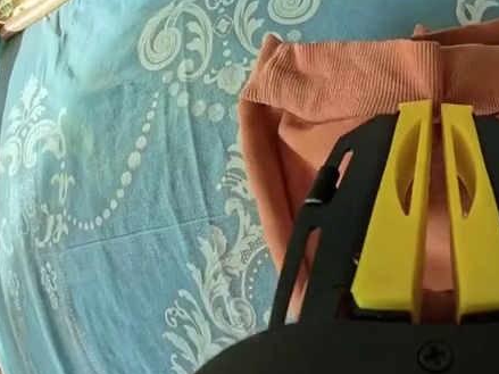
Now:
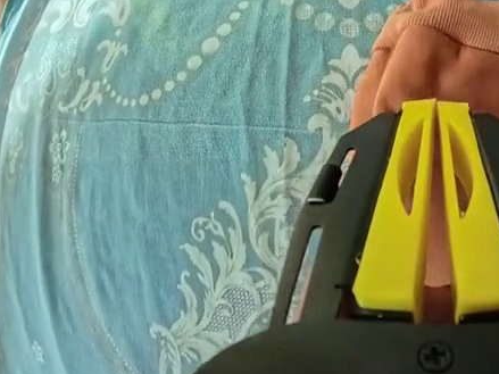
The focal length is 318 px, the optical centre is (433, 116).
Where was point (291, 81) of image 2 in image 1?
[203, 174]
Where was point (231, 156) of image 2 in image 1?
[175, 252]
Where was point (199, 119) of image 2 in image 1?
[144, 227]
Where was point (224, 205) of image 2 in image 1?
[182, 293]
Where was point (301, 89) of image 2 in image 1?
[212, 179]
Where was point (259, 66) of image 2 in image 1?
[175, 168]
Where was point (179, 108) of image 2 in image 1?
[126, 222]
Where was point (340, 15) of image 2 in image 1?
[228, 102]
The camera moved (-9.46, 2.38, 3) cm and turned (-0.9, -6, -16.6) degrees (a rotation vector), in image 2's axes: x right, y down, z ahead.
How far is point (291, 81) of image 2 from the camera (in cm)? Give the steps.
Match in image 1: (203, 174)
Lens distortion: too large to triangulate
Depth ≈ 30.1 cm
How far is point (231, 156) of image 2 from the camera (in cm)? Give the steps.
Match in image 1: (175, 252)
Lens distortion: too large to triangulate
Depth ≈ 26.6 cm
